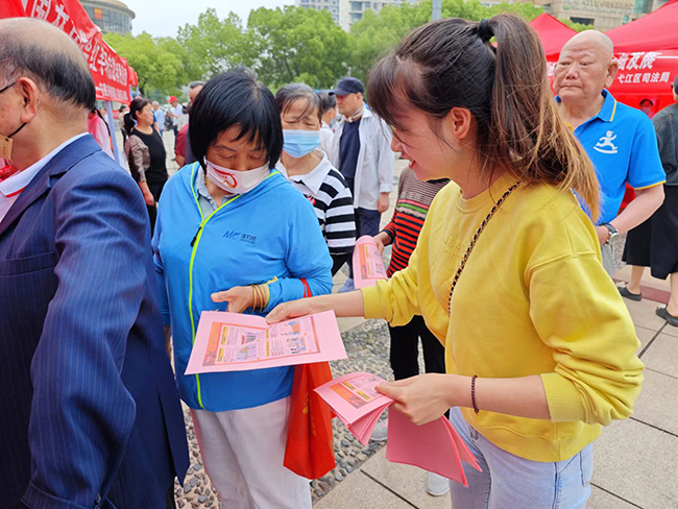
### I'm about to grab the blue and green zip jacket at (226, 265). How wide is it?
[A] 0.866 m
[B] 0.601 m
B

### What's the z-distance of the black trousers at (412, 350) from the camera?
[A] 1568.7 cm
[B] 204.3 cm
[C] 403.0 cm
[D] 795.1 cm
B

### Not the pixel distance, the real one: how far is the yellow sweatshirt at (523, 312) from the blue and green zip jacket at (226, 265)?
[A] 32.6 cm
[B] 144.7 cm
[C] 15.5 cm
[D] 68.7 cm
D

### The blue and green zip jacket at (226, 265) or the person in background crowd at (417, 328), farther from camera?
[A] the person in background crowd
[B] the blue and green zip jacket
A

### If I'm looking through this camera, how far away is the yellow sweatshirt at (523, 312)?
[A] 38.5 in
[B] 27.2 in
A

